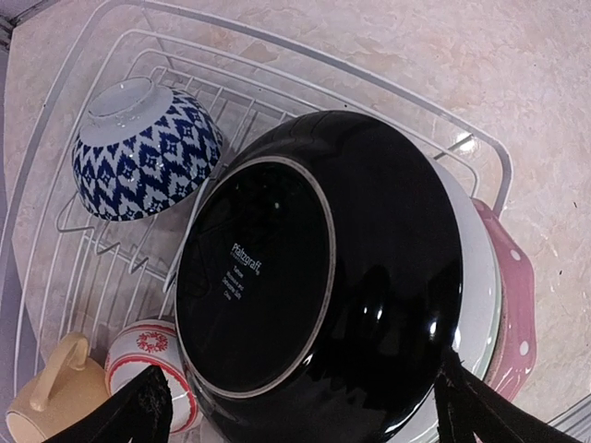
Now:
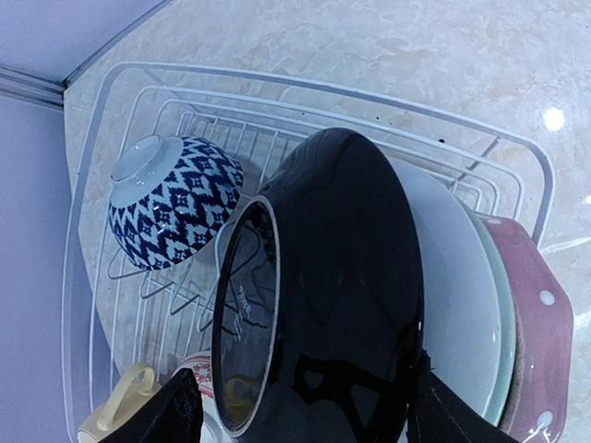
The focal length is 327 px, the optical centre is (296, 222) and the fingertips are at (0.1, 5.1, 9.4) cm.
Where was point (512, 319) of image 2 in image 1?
[496, 267]
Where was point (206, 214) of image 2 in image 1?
[191, 166]
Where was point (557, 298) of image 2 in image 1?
[521, 257]
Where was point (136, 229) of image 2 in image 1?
[114, 171]
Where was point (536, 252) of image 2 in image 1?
[501, 225]
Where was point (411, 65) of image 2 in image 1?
[382, 66]
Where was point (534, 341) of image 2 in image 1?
[510, 284]
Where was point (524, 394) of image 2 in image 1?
[509, 328]
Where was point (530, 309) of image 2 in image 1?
[505, 262]
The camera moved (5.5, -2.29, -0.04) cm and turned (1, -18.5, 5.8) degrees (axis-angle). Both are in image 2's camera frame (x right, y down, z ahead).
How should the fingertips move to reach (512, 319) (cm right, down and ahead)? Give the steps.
Match in image 1: (496, 267)
Lens distortion: significant, but it mostly cancels in the depth
Corrected for the turn = (496, 267) rotated by (-1, 18.5, -5.8) degrees = (692, 255)
Shift in x = 692 - 512 = 180 px
Pixels from centre = 692 - 296 = 396 px
Depth = (focal length × move right - pixels from centre × move ahead) / shift = (327 × 5.5 - 396 × (-0.04)) / 180 = (1798.5 - (-15.84)) / 180 = 1814.34 / 180 = 10.1 cm
Right of the camera ≈ 8.2 cm
Down from the camera ≈ 3.7 cm
Offset = (right, down, depth) - fingertips = (8.2, 3.7, 10.1) - (0.1, 5.1, 9.4) = (8.1, -1.4, 0.7) cm
Is that point where the fingertips would close? no
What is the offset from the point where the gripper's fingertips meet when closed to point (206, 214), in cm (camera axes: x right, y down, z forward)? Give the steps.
Match in image 1: (191, 166)
Lens distortion: small
Corrected for the turn = (191, 166) rotated by (-1, 18.5, -5.8) degrees = (295, 180)
Shift in x = 295 - 206 = 89 px
Pixels from centre = 295 - 296 = -1 px
Depth = (focal length × move right - pixels from centre × move ahead) / shift = (327 × 5.5 - (-1) × (-0.04)) / 89 = (1798.5 - 0.04) / 89 = 1798.46 / 89 = 20.2 cm
Right of the camera = (x - centre x) × depth / focal length = (206 - 296) × 20.2 / 327 = -5.6 cm
Down from the camera = (y - centre y) × depth / focal length = (214 - 222) × 20.2 / 327 = -0.5 cm
Offset = (right, down, depth) - fingertips = (-5.6, -0.5, 20.2) - (0.1, 5.1, 9.4) = (-5.7, -5.6, 10.8) cm
Is that point where the fingertips would close? no
